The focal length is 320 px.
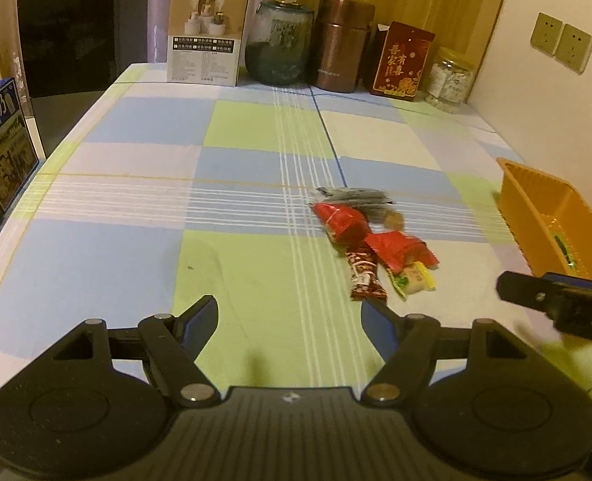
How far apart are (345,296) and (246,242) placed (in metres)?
0.10

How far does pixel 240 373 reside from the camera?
0.673ft

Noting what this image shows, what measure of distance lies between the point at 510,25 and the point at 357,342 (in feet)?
2.65

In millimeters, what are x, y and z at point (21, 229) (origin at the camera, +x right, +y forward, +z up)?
(-282, 236, 6)

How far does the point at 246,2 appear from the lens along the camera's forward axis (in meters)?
0.41

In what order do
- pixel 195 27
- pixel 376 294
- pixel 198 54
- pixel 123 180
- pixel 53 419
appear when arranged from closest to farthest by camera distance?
1. pixel 53 419
2. pixel 376 294
3. pixel 123 180
4. pixel 195 27
5. pixel 198 54

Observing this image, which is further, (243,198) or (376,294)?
(243,198)

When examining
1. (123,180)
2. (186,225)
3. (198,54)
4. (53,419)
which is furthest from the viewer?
(198,54)

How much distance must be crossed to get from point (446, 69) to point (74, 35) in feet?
2.92

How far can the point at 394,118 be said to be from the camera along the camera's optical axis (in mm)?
543

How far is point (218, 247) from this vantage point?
0.28 m

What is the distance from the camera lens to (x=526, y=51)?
48.2 centimetres

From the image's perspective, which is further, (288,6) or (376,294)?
(288,6)

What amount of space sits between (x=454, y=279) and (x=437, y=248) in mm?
42

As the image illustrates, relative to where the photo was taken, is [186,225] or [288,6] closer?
[186,225]

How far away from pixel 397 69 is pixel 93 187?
0.59 metres

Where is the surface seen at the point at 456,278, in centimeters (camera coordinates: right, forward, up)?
(16.6, 29.8, -4.1)

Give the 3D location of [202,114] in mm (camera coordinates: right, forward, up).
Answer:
(-140, 435, 187)

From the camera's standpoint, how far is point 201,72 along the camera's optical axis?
19.51 inches

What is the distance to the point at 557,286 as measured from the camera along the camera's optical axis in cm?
13.8

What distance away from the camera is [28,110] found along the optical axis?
60.0 cm

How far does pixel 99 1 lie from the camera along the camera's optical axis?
46.7cm

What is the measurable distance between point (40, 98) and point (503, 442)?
3.407 feet
